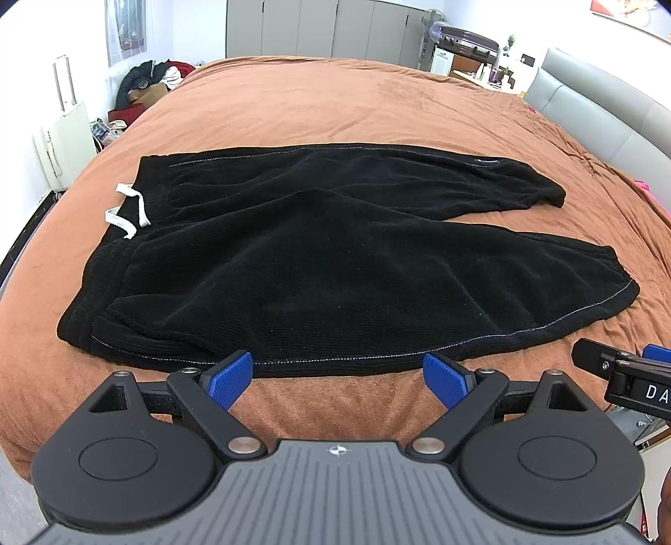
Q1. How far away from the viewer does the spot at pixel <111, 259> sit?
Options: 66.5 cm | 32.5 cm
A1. 32.5 cm

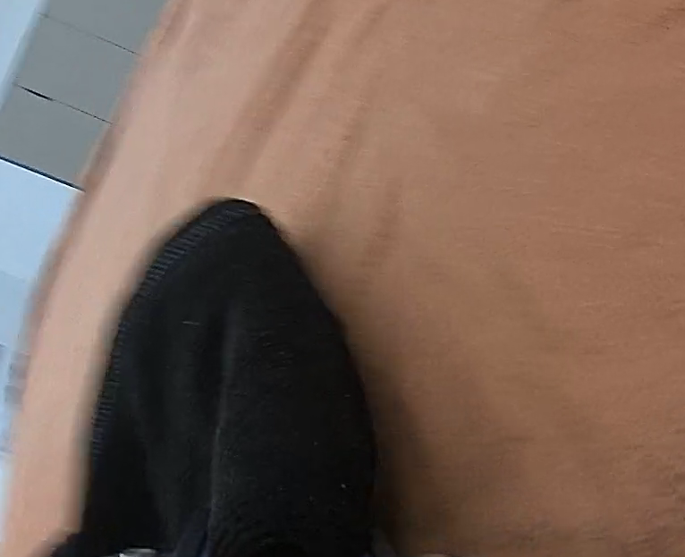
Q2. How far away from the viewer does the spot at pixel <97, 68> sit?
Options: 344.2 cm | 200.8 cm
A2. 344.2 cm

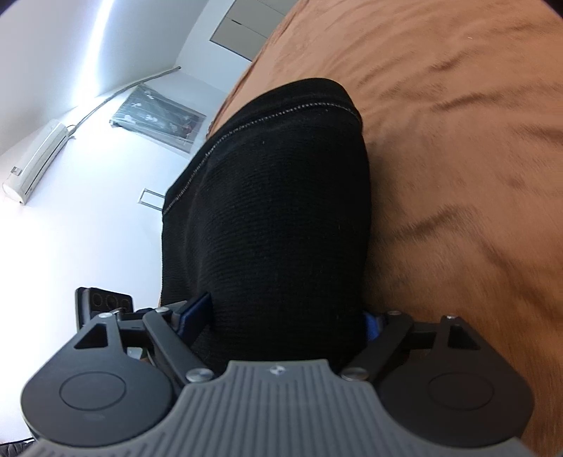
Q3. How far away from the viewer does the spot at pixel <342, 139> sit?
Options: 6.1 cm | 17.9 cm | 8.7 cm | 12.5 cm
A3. 12.5 cm

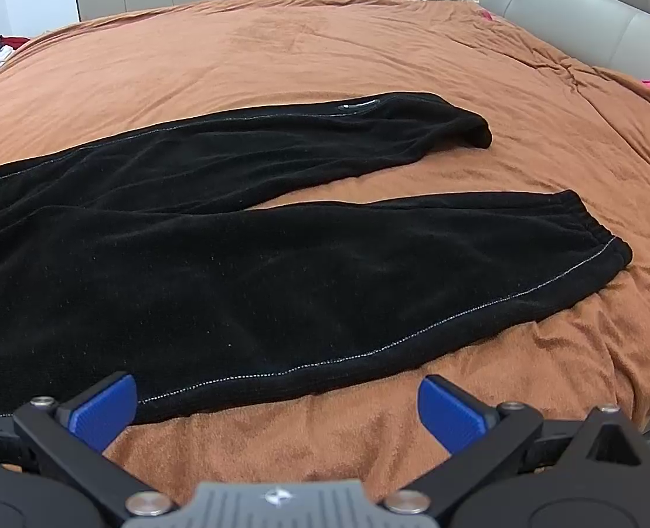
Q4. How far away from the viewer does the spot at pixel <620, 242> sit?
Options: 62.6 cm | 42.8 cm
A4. 42.8 cm

